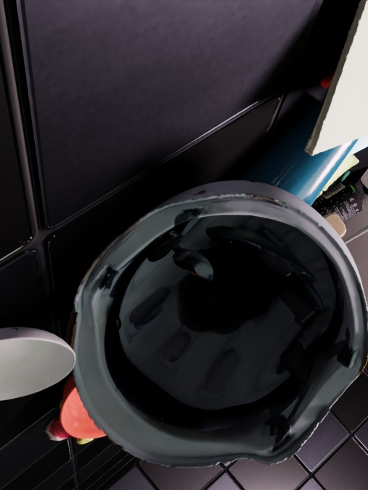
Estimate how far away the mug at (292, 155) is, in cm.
66.9
